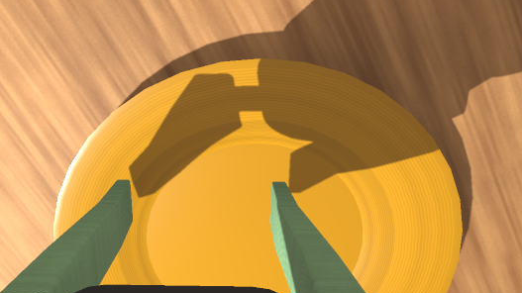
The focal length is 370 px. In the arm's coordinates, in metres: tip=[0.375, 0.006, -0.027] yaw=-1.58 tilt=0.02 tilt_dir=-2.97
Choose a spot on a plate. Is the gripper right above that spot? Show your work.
Plate: at (228, 165)
Going straight down, the gripper lands at: (202, 185)
Error right in the image ≈ 0.012 m
Error up in the image ≈ 0.010 m
Image right, in the arm's axes = (cos(yaw), sin(yaw)) = (cos(-1.58), sin(-1.58)) = (-0.009, -1.000)
Image up, in the arm's axes = (-sin(yaw), cos(yaw)) = (1.000, -0.009)
Move = error right × image right + error up × image up = 0.012 × (-0.009, -1.000) + 0.010 × (1.000, -0.009) = (0.010, -0.012) m
Goal = tip + move = (0.375, 0.006) + (0.010, -0.012) = (0.385, -0.006) m
Length of the move = √(0.010² + (-0.012)²) = 0.016 m
Lined up (within 0.02 m)? 0.016 < 0.02, so yes
